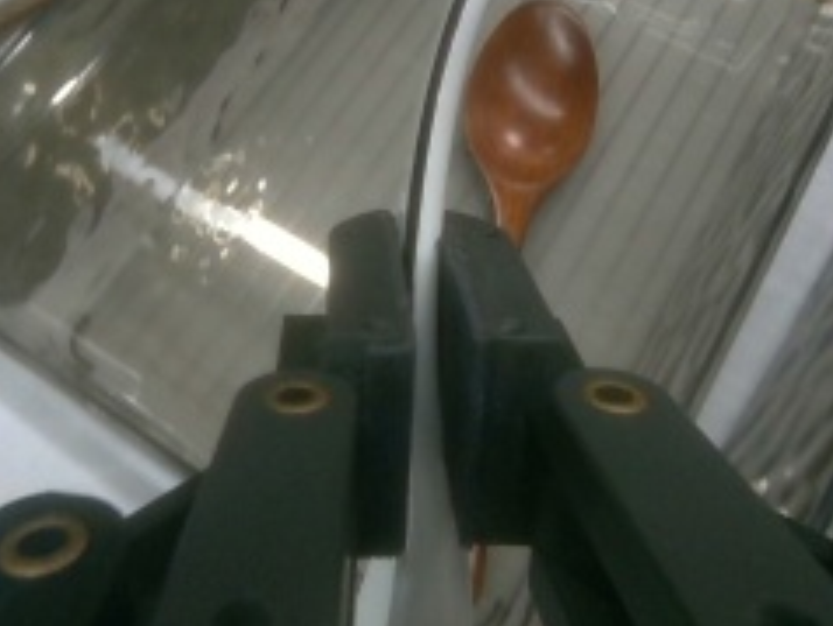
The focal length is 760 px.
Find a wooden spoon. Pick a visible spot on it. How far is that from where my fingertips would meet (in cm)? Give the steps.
Where the fingertips would meet: pixel (405, 265), depth ~ 11.2 cm
Wooden spoon: pixel (533, 75), depth ~ 22.9 cm
Forward = object depth - fingertip depth = 22.9 - 11.2 = 11.7 cm
Right of the fingertips ~ 4.8 cm
Down from the fingertips ~ -5.0 cm
Total distance = sqrt(forward**2 + right**2 + down**2) = sqrt(11.7**2 + 4.8**2 + (-5.0)**2) = 13.6 cm
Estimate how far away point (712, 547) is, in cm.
5.1
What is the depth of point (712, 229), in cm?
21.9
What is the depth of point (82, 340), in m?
0.235
